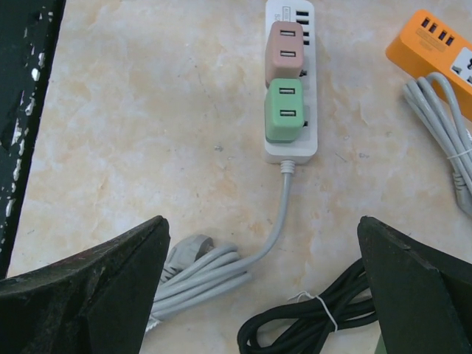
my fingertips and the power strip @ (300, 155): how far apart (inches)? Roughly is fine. Approximately 6 in
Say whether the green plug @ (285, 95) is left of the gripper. No
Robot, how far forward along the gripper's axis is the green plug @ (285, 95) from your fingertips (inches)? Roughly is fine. Approximately 5 in
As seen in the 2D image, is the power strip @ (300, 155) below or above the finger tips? Above
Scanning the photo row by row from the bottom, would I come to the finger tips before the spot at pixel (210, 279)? No
